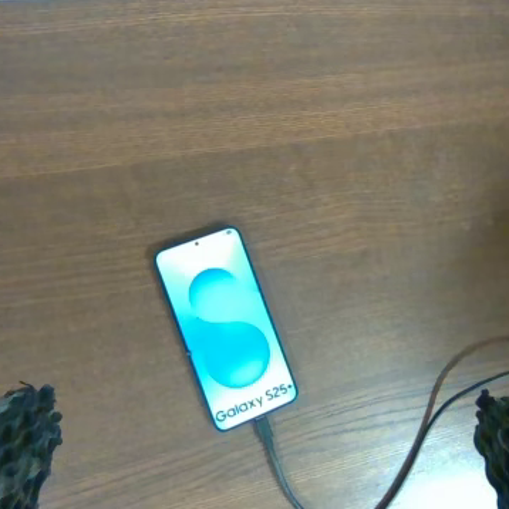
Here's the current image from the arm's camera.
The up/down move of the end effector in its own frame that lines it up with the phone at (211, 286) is 12.1 centimeters down.
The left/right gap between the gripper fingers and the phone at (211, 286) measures 5.4 centimeters to the left.
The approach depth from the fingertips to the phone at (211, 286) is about 26.2 centimeters.
